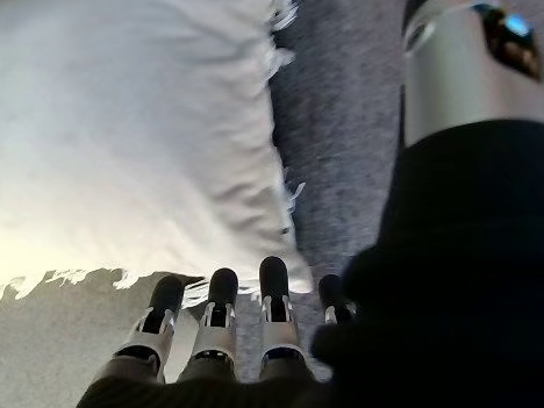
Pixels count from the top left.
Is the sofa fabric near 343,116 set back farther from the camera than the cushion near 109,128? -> yes
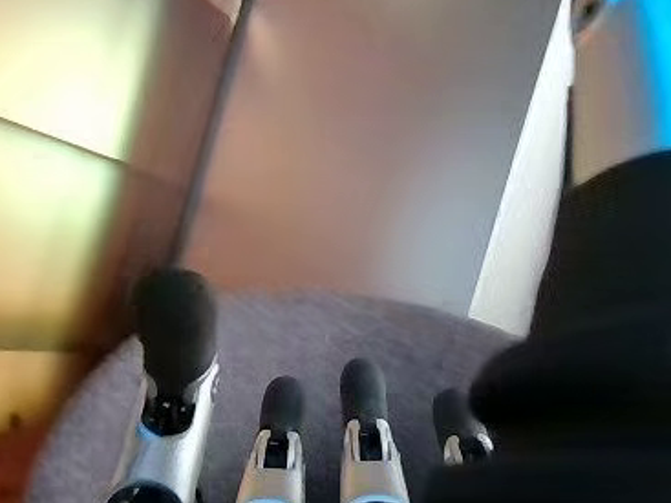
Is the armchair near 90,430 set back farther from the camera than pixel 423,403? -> no
